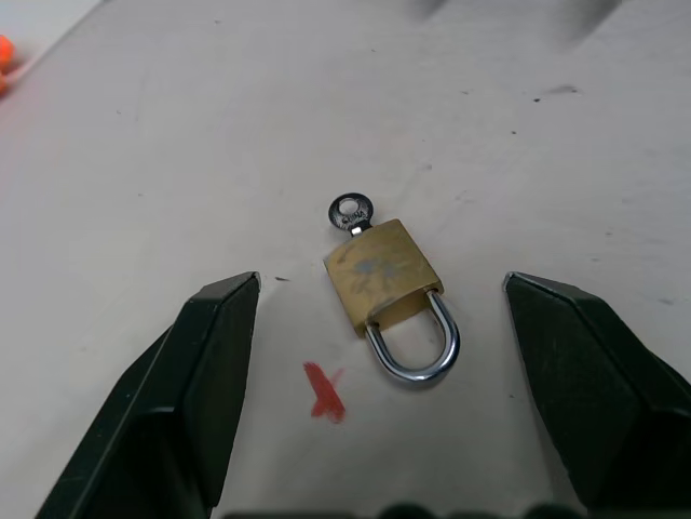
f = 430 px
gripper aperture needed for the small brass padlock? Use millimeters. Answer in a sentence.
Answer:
Measured across, the small brass padlock comes to 24 millimeters.
